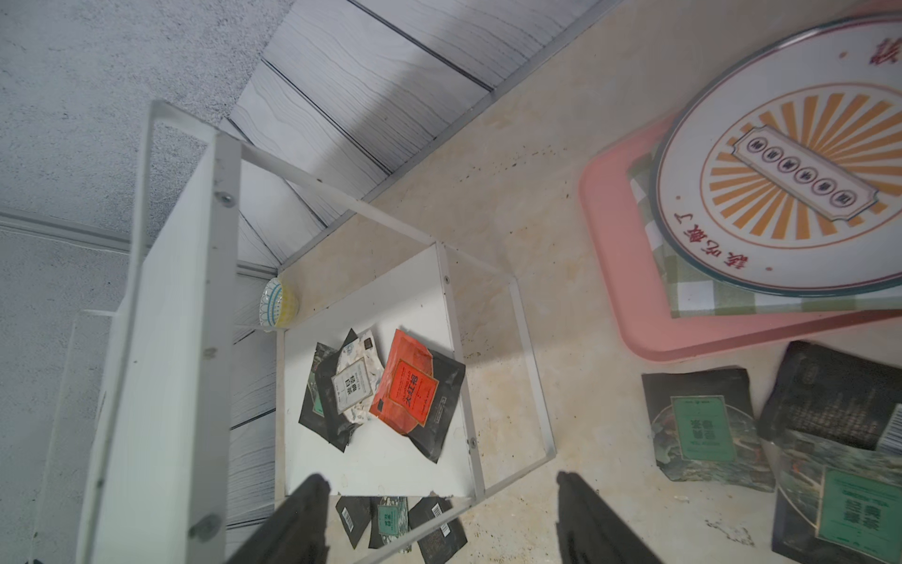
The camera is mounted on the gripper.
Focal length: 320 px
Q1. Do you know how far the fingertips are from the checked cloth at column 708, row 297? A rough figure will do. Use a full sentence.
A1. The checked cloth at column 708, row 297 lies roughly 29 cm from the fingertips.

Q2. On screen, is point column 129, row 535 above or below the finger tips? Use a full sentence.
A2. In the photo, point column 129, row 535 is below the finger tips.

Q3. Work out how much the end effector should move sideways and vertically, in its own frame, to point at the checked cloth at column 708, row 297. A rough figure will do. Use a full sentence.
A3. The alignment correction needed for the checked cloth at column 708, row 297 in the tool frame is 22 cm right and 3 cm down.

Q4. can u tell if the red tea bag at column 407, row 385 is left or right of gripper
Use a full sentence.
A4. Aligning the TCP with the red tea bag at column 407, row 385 requires a shift to the left.

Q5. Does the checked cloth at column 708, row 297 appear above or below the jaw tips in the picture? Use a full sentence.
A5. The checked cloth at column 708, row 297 appears above the jaw tips in the picture.

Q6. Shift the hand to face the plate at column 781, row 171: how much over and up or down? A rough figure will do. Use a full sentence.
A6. The planar move that aligns the end effector with the plate at column 781, row 171 is 27 cm right and 6 cm up.

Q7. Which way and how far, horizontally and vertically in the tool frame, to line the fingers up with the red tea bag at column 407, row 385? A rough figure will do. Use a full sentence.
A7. Aligning the claw with the red tea bag at column 407, row 385 in the gripper frame takes 3 cm left and 10 cm down.

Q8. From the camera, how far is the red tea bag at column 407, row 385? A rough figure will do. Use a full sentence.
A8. The red tea bag at column 407, row 385 has a depth from the camera of 28 cm.

